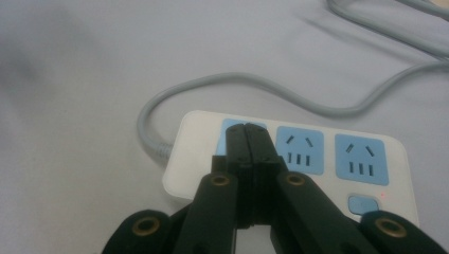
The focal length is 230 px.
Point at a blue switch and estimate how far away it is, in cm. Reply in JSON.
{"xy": [362, 204], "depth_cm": 14.6}
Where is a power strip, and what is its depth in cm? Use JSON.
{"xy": [354, 162], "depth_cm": 15.9}
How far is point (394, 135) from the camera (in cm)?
19.9
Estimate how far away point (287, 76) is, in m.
0.237
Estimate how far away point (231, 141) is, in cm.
10.4
